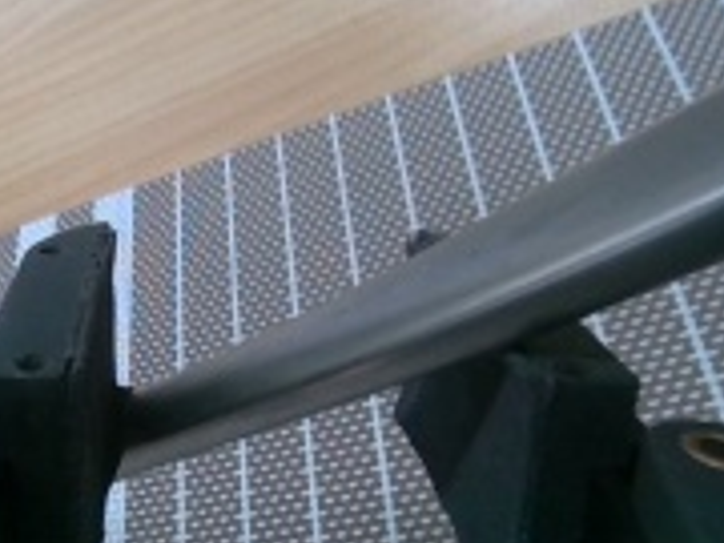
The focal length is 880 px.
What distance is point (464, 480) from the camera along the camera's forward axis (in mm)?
93

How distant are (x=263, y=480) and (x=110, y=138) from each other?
0.104 meters

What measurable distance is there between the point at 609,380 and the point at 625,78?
4.42 inches

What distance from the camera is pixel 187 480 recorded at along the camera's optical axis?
0.528ft

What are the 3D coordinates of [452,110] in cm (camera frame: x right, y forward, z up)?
(1.8, 18.5, 3.3)

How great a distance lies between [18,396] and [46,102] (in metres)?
0.181

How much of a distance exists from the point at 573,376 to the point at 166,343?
0.386 feet

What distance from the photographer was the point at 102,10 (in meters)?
0.246

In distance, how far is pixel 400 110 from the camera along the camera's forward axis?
19.0 centimetres

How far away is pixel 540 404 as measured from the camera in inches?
3.01

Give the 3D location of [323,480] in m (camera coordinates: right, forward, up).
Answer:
(-0.007, 0.154, -0.036)

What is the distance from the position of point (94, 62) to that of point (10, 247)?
0.060m

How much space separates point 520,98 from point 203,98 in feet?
0.251

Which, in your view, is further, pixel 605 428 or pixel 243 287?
pixel 243 287

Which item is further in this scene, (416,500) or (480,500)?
(416,500)

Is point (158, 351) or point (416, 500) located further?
point (158, 351)

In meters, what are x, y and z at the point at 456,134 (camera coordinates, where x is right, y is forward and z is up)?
(0.018, 0.182, 0.028)

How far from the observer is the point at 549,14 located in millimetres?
190

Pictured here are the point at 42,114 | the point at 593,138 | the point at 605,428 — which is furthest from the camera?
the point at 42,114

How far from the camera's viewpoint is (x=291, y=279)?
17.7 centimetres

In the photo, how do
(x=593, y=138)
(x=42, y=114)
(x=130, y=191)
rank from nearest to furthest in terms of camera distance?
(x=593, y=138) < (x=130, y=191) < (x=42, y=114)

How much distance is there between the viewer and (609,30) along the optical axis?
7.18 inches

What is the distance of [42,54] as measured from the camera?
0.246 metres
